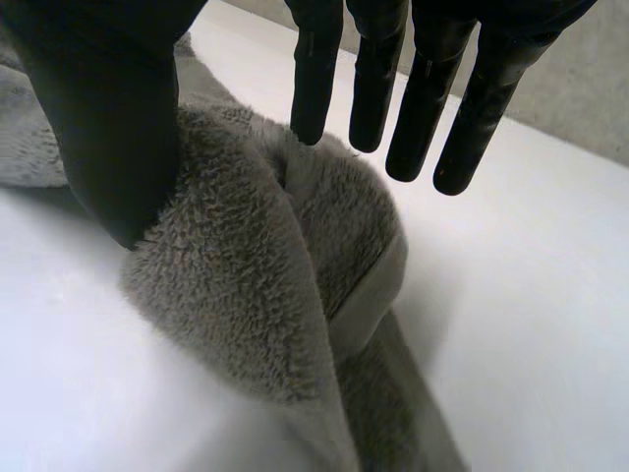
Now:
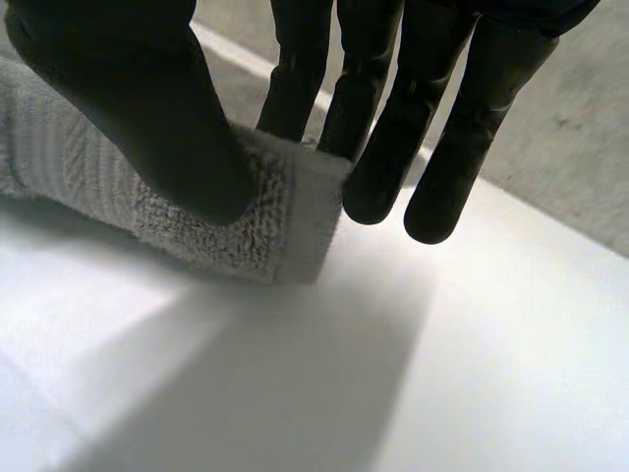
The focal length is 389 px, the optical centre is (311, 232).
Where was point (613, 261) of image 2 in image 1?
out of view
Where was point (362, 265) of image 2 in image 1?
[496, 251]
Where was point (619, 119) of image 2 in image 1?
out of view
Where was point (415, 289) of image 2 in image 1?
[544, 269]
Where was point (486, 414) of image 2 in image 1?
[623, 371]
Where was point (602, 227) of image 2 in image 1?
out of view
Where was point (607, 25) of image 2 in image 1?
out of view
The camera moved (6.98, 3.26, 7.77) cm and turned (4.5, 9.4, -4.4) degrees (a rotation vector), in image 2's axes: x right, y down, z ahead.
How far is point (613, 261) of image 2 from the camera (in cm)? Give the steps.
In image 1: out of view, so can't triangulate
Depth by eye ≈ 47.5 cm
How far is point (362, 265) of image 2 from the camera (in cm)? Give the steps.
In image 1: (496, 251)
Lens distortion: small
Without the rotation = (496, 251) rotated by (-4.5, -9.4, 4.4) degrees = (421, 291)
Parallax in x = 421 - 362 = 59 px
Pixels from centre = 421 - 311 = 110 px
Depth = (focal length * move right - pixels from centre * move ahead) / parallax = (389 * 6.98 - 110 * 7.77) / 59 = (2715.22 - 854.7) / 59 = 1860.52 / 59 = 31.5 cm
